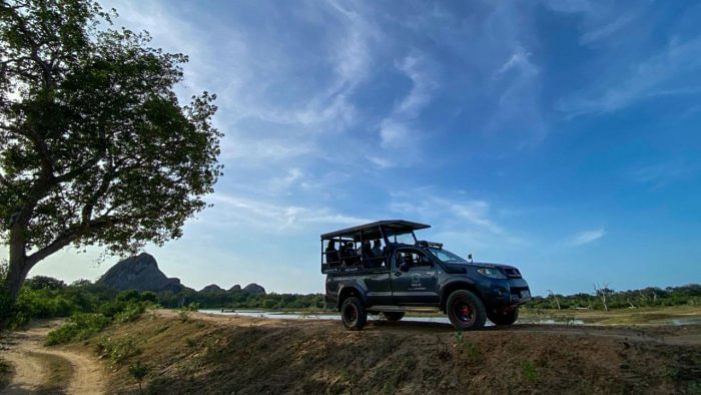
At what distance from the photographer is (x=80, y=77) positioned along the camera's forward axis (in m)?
15.7

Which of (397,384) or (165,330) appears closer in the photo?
(397,384)

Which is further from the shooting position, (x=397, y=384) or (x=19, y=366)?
(x=19, y=366)

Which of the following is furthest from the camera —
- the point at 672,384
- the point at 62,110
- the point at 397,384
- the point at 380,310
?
the point at 62,110

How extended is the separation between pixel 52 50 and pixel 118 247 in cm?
1013

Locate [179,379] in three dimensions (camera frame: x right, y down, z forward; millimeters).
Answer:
(-6308, 6715, 14453)

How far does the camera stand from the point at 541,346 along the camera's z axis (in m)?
7.76

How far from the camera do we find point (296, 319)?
21766 mm

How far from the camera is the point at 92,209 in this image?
1877 cm

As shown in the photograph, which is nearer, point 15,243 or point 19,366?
point 15,243

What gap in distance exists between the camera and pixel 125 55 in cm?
1805

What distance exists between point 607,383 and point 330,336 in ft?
25.6

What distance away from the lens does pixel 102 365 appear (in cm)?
2055

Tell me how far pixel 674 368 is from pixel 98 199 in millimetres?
21315

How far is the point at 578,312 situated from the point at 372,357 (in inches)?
1323

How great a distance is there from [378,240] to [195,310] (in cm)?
2063

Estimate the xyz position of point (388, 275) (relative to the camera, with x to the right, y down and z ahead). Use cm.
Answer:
(118, 244, 1230)

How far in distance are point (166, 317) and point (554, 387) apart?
26298 mm

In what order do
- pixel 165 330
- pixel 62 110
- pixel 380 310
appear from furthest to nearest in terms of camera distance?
pixel 165 330 > pixel 62 110 > pixel 380 310

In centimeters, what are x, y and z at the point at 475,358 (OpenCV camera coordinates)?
(258, 333, 811)

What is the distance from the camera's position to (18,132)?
1568 centimetres

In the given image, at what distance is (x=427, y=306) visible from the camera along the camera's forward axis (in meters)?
11.1

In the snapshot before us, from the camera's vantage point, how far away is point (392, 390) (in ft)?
27.5
